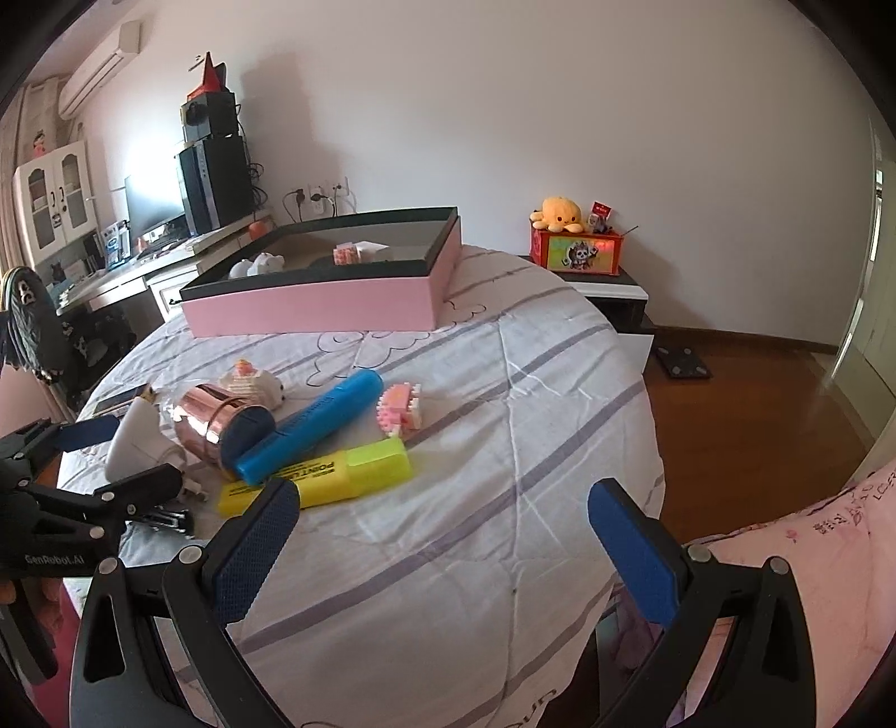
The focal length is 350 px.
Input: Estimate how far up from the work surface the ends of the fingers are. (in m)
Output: The tips are 0.025 m up.
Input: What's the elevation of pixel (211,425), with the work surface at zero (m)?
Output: It's 0.034 m up.
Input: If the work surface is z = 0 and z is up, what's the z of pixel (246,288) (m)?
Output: It's 0.045 m up.
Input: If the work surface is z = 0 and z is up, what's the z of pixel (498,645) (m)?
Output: It's 0.000 m up.
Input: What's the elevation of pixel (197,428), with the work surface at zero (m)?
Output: Its height is 0.031 m.
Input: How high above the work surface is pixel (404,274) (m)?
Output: Its height is 0.045 m.
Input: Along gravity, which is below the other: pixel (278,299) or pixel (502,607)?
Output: It's pixel (502,607).
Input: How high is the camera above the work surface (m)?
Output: The camera is at 0.134 m.
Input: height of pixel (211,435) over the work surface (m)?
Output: Its height is 0.031 m.
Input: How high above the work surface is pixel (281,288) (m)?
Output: Its height is 0.042 m.
